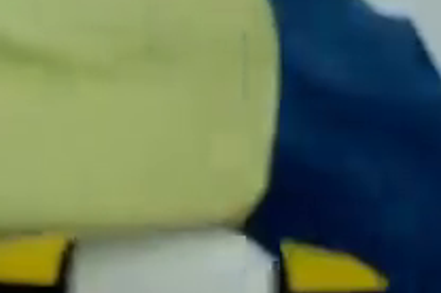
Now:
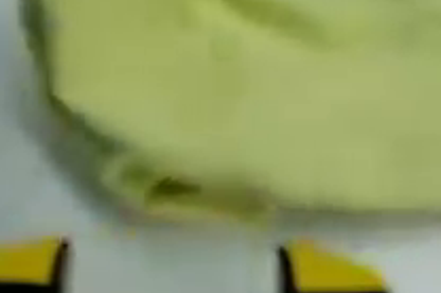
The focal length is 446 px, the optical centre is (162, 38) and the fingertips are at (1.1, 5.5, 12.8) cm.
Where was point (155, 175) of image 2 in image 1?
out of view
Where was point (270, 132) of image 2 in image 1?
[21, 168]
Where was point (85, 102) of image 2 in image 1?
out of view
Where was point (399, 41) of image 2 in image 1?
[142, 71]
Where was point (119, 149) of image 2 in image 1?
out of view
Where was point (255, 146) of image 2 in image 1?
[2, 187]
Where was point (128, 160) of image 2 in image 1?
out of view
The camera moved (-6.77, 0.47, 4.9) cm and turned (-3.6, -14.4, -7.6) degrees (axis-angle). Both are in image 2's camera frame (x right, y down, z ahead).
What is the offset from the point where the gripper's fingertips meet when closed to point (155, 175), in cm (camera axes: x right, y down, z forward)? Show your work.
Match in image 1: out of view, so can't triangulate
Depth ≈ 16.6 cm
Right of the camera ≈ -0.3 cm
Down from the camera ≈ 5.3 cm
From the fingertips = (right, down, depth) - fingertips = (-0.3, 5.3, 16.6) - (1.1, 5.5, 12.8) = (-1.4, -0.2, 3.8) cm
Between the fingers? no
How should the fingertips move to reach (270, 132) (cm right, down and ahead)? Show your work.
Match in image 1: (21, 168)
Lens distortion: too large to triangulate
Depth ≈ 17.4 cm
Right of the camera ≈ 4.4 cm
Down from the camera ≈ 3.8 cm
From the fingertips = (right, down, depth) - fingertips = (4.4, 3.8, 17.4) - (1.1, 5.5, 12.8) = (3.3, -1.7, 4.6) cm
Between the fingers? no
